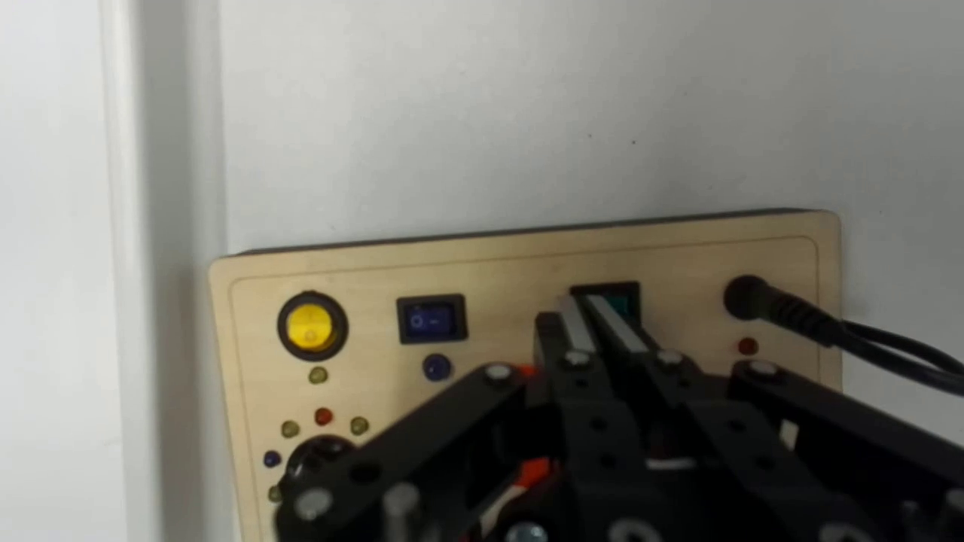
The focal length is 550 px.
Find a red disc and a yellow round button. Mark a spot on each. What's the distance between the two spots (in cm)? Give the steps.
Red disc: pixel (322, 415), depth ~ 17.2 cm
Yellow round button: pixel (312, 333), depth ~ 17.0 cm
Difference across the image ~ 2.6 cm
Depth difference = 17.2 - 17.0 = 0.2 cm
Distance = sqrt(difference across the image**2 + depth difference**2) = sqrt(2.6**2 + 0.2**2) = 2.6 cm
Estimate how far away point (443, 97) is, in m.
0.190
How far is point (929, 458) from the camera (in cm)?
9.8
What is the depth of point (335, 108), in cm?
19.4
